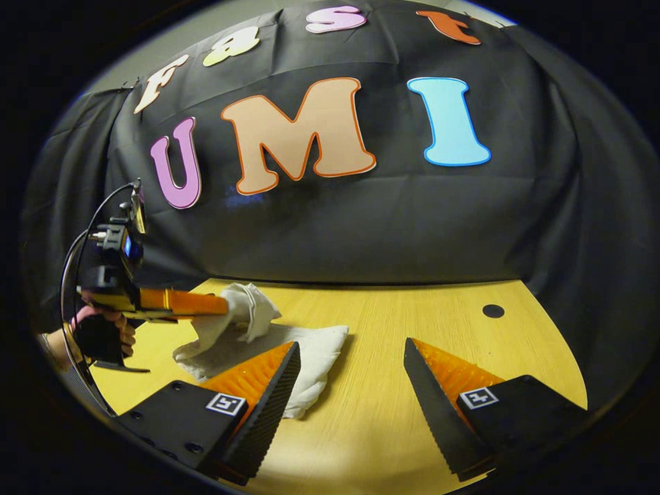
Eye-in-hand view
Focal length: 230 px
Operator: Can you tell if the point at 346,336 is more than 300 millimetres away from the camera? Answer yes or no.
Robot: yes
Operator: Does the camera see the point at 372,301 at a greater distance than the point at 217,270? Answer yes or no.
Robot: no
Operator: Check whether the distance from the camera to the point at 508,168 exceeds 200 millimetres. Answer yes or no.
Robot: yes
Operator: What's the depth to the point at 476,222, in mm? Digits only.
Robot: 455
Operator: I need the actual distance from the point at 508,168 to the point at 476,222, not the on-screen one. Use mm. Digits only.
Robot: 189
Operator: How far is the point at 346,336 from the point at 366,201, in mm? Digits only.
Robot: 350
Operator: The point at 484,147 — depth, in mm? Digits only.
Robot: 390
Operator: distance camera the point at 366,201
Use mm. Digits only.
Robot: 523
